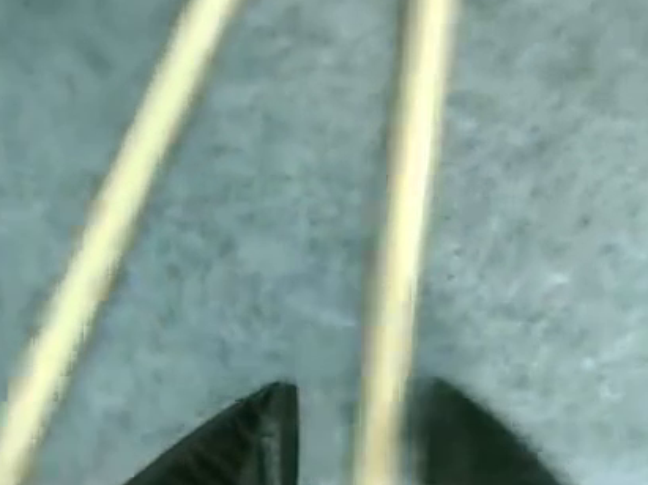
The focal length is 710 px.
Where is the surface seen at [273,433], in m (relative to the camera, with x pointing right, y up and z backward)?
(-0.008, -0.031, -0.113)

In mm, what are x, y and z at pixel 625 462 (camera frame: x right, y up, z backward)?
(56, -41, -129)

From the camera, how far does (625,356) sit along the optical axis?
12.8 centimetres

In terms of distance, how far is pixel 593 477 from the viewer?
129 millimetres

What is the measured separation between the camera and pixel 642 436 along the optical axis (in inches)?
5.07

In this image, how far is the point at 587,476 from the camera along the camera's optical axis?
12.9 cm

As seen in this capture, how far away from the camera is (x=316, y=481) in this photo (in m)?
0.13

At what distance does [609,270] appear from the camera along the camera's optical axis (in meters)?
0.13

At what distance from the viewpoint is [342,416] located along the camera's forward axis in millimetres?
133

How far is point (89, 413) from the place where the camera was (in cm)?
13.5

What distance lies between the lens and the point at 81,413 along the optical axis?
13.5 centimetres

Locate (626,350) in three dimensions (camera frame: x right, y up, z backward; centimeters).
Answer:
(5.6, -2.0, -12.8)
